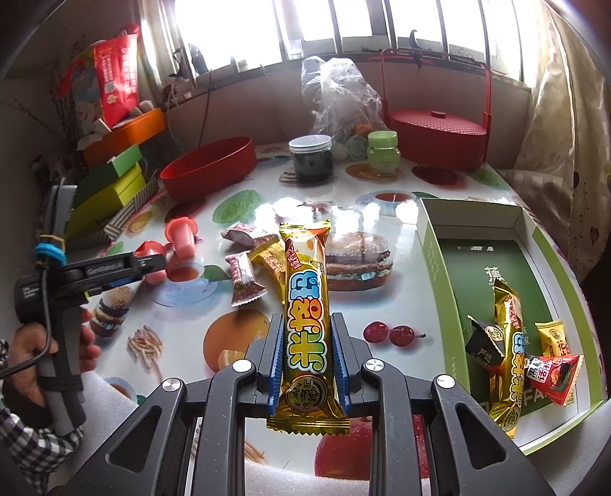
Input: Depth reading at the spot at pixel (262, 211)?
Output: 32 cm
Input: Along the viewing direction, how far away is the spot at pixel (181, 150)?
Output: 61 cm
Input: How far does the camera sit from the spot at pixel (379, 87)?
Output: 43 cm
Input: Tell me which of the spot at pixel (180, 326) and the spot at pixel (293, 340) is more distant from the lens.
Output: The spot at pixel (180, 326)
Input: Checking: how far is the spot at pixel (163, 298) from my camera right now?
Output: 23 cm
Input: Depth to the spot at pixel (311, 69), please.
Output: 35 cm
